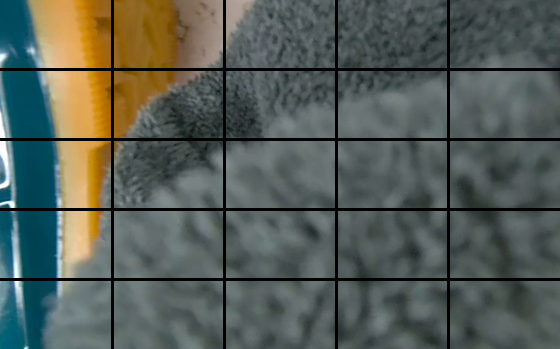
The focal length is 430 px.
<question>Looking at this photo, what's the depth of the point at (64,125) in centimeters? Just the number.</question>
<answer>12.3</answer>
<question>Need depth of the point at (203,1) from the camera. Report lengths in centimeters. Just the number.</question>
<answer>19.9</answer>
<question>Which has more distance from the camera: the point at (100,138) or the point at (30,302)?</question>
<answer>point at (30,302)</answer>
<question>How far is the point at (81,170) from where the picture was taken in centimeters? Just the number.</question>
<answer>12.4</answer>
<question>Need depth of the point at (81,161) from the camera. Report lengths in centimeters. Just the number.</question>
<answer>12.3</answer>
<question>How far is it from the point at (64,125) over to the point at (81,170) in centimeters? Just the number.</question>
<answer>1.1</answer>
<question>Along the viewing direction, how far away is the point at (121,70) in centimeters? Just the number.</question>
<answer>12.8</answer>
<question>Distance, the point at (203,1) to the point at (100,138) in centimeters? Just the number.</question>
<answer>9.9</answer>
